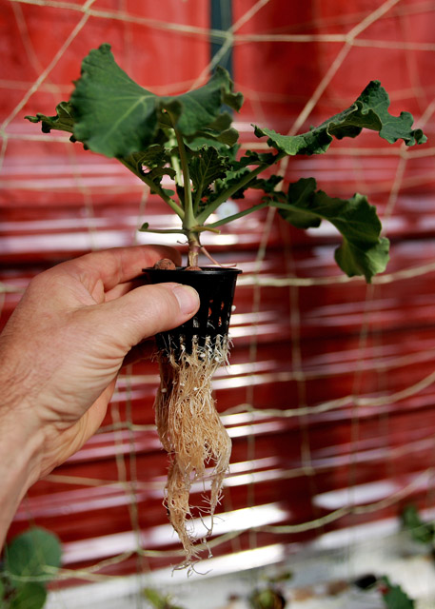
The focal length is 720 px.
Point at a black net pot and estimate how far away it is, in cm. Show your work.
Pixel: (207, 310)
Endpoints: (186, 352), (210, 266)
Size in pixels = sqrt((210 - 186)^2 + (352 - 266)^2) = 89 px
Actual size ≈ 5.3 cm
Depth = focal length * actual size / size in pixels = 720 * 5.3 / 89 = 42.9 cm
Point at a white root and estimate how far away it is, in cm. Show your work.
Pixel: (191, 433)
Endpoints: (189, 564), (193, 343)
Size in pixels = sqrt((193 - 189)^2 + (564 - 343)^2) = 221 px
Actual size ≈ 13.9 cm
Depth = focal length * actual size / size in pixels = 720 * 13.9 / 221 = 45.3 cm
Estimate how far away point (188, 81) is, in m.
0.622
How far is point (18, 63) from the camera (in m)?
0.570
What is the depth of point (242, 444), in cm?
66.4
